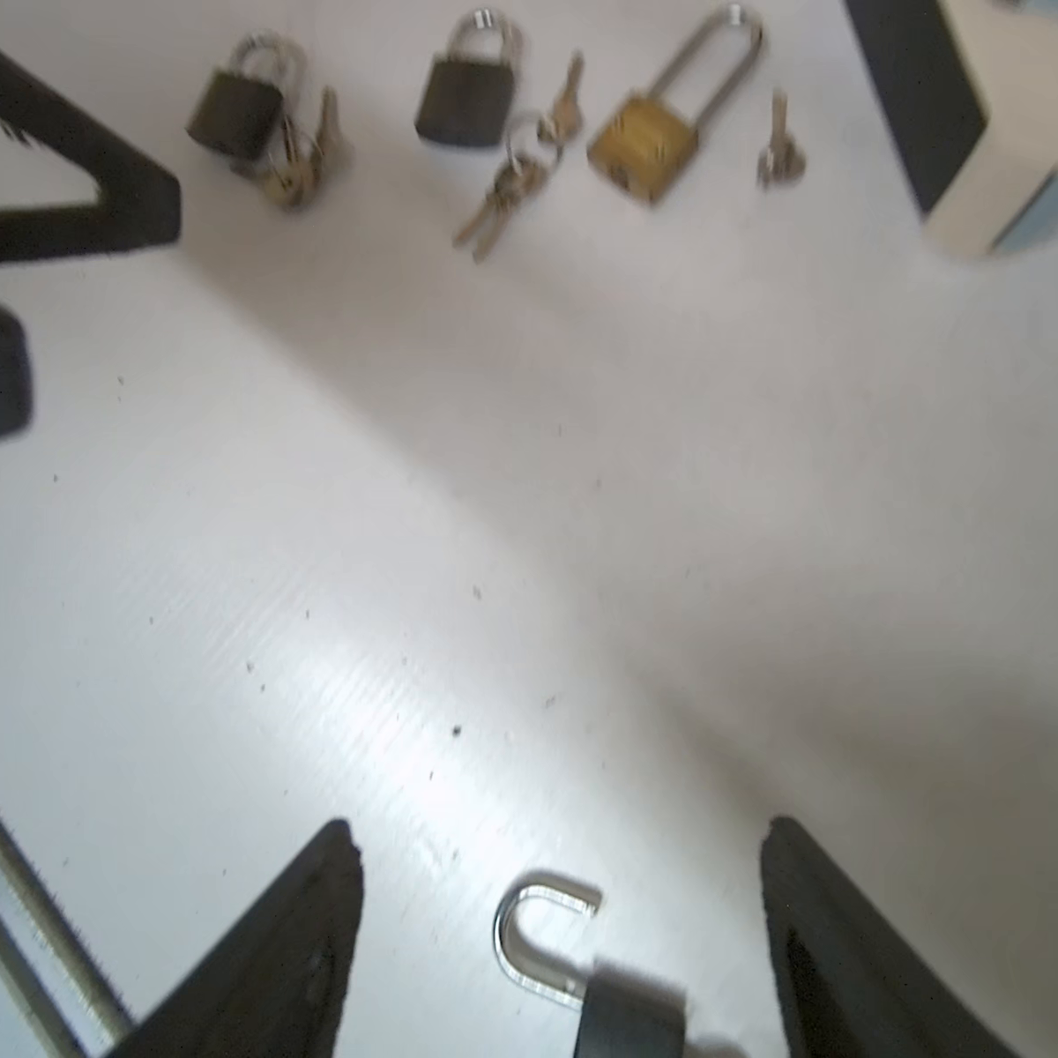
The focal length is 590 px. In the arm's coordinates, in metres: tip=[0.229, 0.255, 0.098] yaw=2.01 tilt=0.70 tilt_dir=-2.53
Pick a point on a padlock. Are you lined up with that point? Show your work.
Padlock: pixel (473, 85)
Spot straight below the gripper: (600, 759)
Gap right in the image ≈ -0.042 m
Gap up in the image ≈ 0.224 m
Image right, in the arm's axes = (cos(yaw), sin(yaw)) = (cos(2.01), sin(2.01)) = (-0.425, 0.905)
Image up, in the arm's axes = (-sin(yaw), cos(yaw)) = (-0.905, -0.425)
Move = gap right · image right + gap up · image up = -0.042 · (-0.425, 0.905) + 0.224 · (-0.905, -0.425) = (-0.185, -0.133) m
New position = tip + move = (0.229, 0.255) + (-0.185, -0.133) = (0.044, 0.122) m
Length of the move = √((-0.185)² + (-0.133)²) = 0.228 m
Lined up (within 0.02 m)? 0.228 ≥ 0.02, so no
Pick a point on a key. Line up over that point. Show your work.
Key: pixel (784, 160)
Spot straight below the gripper: (600, 759)
Gap right in the image ≈ 0.068 m
Gap up in the image ≈ 0.184 m
Image right, in the arm's axes = (cos(yaw), sin(yaw)) = (cos(2.01), sin(2.01)) = (-0.425, 0.905)
Image up, in the arm's axes = (-sin(yaw), cos(yaw)) = (-0.905, -0.425)
Move = gap right · image right + gap up · image up = 0.068 · (-0.425, 0.905) + 0.184 · (-0.905, -0.425) = (-0.195, -0.017) m
New position = tip + move = (0.229, 0.255) + (-0.195, -0.017) = (0.034, 0.238) m
Length of the move = √((-0.195)² + (-0.017)²) = 0.196 m
Lined up to begin with (within 0.02 m)? 0.196 ≥ 0.02, so no
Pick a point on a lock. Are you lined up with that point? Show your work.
Lock: pixel (243, 100)
Spot straight below the gripper: (600, 759)
Gap right in the image ≈ -0.140 m
Gap up in the image ≈ 0.237 m
Image right, in the arm's axes = (cos(yaw), sin(yaw)) = (cos(2.01), sin(2.01)) = (-0.425, 0.905)
Image up, in the arm's axes = (-sin(yaw), cos(yaw)) = (-0.905, -0.425)
Move = gap right · image right + gap up · image up = -0.140 · (-0.425, 0.905) + 0.237 · (-0.905, -0.425) = (-0.155, -0.227) m
New position = tip + move = (0.229, 0.255) + (-0.155, -0.227) = (0.074, 0.028) m
Length of the move = √((-0.155)² + (-0.227)²) = 0.275 m
Lined up (within 0.02 m)? 0.275 ≥ 0.02, so no
